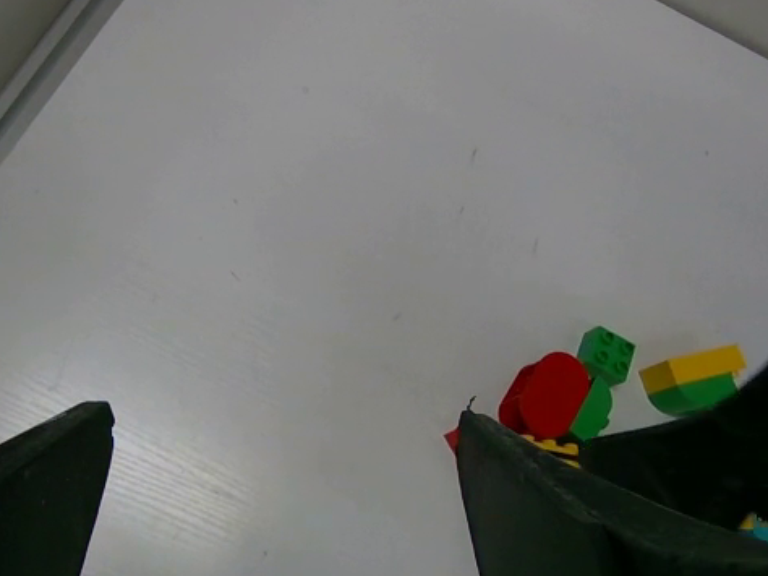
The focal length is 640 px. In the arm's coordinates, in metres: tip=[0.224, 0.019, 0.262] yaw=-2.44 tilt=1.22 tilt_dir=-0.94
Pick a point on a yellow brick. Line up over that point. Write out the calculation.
Yellow brick: at (700, 365)
Spot straight below the gripper: (210, 511)
Gap right in the picture: about 0.337 m
Gap up in the picture: about 0.106 m
Picture right, in the arm's axes = (cos(yaw), sin(yaw)) = (cos(-2.44), sin(-2.44)) = (-0.764, -0.645)
Picture up, in the arm's axes = (-sin(yaw), cos(yaw)) = (0.645, -0.764)
Move = gap right * picture right + gap up * picture up = 0.337 * (-0.764, -0.645) + 0.106 * (0.645, -0.764) = (-0.189, -0.298) m
New position = tip + move = (0.224, 0.019) + (-0.189, -0.298) = (0.035, -0.279) m
Length of the move = sqrt((-0.189)^2 + (-0.298)^2) = 0.353 m
Lined up to begin with (within 0.02 m)? 0.353 >= 0.02, so no
